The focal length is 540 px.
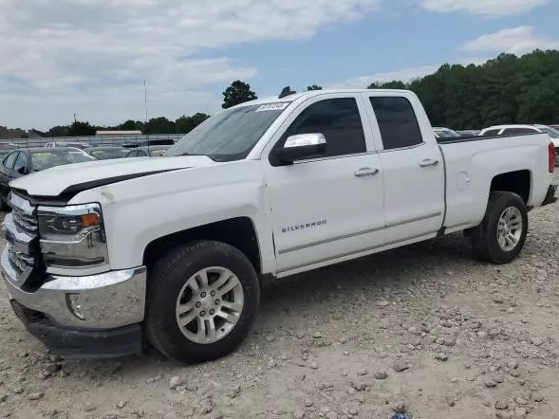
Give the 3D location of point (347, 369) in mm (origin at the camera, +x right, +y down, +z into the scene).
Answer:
(465, 1089, 3653)

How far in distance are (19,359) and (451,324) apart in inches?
132

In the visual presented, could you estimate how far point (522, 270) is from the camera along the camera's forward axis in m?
5.73

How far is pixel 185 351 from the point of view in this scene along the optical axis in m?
3.62

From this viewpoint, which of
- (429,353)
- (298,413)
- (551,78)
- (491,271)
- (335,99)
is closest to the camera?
(298,413)

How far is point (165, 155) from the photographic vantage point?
194 inches

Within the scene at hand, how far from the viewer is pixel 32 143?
42.3 metres

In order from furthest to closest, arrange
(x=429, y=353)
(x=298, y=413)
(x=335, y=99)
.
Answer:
1. (x=335, y=99)
2. (x=429, y=353)
3. (x=298, y=413)

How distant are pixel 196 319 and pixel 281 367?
68 centimetres

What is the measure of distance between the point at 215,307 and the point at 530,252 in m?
4.35

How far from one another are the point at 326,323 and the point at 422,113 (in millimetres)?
2354

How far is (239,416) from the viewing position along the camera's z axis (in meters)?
3.14

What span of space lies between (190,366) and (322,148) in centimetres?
182

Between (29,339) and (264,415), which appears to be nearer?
(264,415)

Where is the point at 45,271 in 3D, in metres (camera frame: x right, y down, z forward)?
(-1.53, 0.40, 3.50)

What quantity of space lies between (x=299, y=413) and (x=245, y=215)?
1424 millimetres

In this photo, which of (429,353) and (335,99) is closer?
(429,353)

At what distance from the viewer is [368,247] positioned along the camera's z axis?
470cm

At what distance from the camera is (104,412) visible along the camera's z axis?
10.7 feet

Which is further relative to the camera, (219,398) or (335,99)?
(335,99)

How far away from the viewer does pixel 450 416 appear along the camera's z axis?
303 centimetres

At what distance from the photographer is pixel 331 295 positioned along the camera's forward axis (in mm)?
5157

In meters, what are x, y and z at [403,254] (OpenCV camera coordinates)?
(1.51, 0.55, 6.51)
